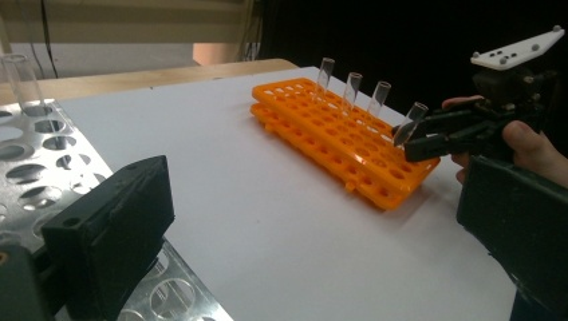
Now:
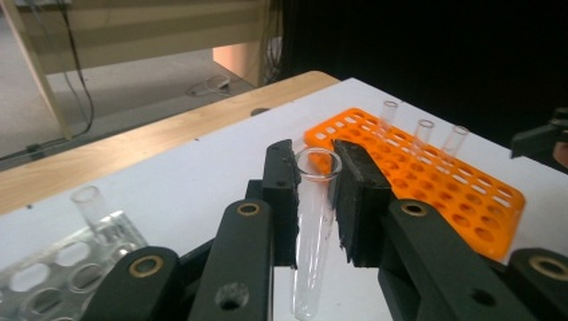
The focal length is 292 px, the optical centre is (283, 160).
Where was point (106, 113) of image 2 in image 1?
hidden
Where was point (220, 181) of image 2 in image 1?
[166, 120]
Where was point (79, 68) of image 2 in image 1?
[48, 42]
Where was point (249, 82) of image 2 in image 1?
hidden
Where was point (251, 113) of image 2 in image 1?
[211, 79]
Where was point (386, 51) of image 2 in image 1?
[355, 61]
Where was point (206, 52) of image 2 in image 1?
[186, 50]
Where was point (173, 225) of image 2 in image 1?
[111, 145]
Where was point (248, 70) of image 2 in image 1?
hidden
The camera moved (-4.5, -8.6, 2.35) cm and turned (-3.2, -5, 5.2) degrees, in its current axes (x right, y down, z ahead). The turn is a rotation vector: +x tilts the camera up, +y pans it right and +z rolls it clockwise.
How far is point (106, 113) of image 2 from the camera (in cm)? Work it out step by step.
Same point in image 1: hidden, so can't triangulate
Depth by eye ≈ 162.4 cm
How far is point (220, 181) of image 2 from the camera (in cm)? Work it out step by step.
Same point in image 1: (166, 120)
Lens distortion: small
Corrected for the turn = (166, 120) rotated by (3.2, 5, -5.2) degrees = (190, 114)
Shift in y = 114 − 181 = -67 px
Pixels from centre = 114 − 160 = -46 px
Depth = (focal length × move down − pixels from centre × move ahead) ÷ shift = (292 × (-8.6) − (-46) × 2.35) ÷ (-67) = (-2511.2 − (-108.1)) ÷ (-67) = -2403.1 ÷ (-67) = 35.9 cm
